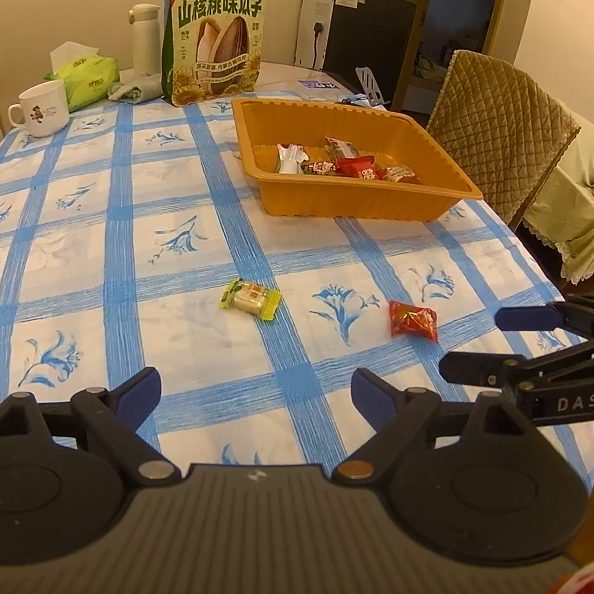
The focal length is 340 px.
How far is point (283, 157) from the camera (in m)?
0.39
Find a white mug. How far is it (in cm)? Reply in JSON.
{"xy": [43, 109], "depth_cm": 42.0}
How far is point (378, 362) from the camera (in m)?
0.25
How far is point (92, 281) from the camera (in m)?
0.28
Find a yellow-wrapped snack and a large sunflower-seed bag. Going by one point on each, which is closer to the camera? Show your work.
Yellow-wrapped snack: pixel (250, 299), depth ~ 26.8 cm
Large sunflower-seed bag: pixel (214, 50), depth ~ 48.8 cm
Compare the depths: 26.8 < 48.8
Closer: yellow-wrapped snack
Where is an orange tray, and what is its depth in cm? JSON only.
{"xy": [361, 200], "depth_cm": 33.4}
